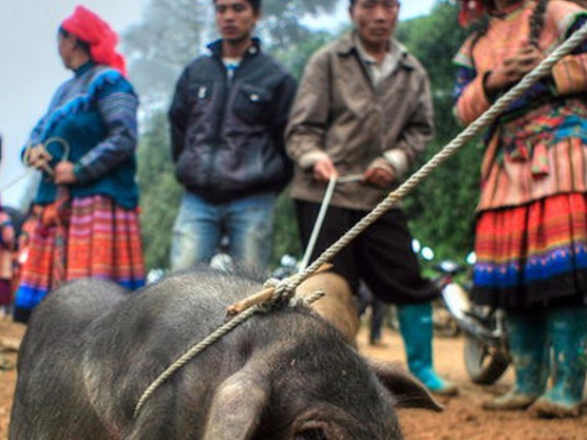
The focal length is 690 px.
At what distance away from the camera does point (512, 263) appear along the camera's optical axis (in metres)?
4.15

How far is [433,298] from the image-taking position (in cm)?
465

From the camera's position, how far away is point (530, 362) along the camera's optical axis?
14.4 feet

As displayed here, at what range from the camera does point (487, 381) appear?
236 inches

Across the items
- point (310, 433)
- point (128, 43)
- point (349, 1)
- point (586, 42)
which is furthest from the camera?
point (128, 43)

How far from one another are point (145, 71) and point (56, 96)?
146 feet

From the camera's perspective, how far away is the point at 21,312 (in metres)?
4.62

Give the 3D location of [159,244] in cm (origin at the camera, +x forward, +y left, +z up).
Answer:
(2132, 418, -76)

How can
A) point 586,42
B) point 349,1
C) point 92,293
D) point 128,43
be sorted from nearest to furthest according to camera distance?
point 92,293 < point 586,42 < point 349,1 < point 128,43

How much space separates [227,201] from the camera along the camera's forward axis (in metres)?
4.63

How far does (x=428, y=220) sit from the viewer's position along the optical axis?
13.0m

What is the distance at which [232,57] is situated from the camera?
16.2 feet

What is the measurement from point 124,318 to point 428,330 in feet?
10.8

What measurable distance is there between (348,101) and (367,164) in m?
0.41

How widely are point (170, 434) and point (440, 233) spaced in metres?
11.3

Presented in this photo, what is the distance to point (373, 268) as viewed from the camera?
15.1 feet

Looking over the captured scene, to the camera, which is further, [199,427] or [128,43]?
[128,43]

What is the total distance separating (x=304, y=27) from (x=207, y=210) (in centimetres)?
2794

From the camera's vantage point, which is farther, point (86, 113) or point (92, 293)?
point (86, 113)

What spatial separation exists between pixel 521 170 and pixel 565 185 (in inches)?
12.0

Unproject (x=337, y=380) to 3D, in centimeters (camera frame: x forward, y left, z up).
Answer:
(152, -10, -36)

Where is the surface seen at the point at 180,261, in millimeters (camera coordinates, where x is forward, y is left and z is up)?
(4570, 761, -276)

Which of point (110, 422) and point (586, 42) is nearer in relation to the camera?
point (110, 422)
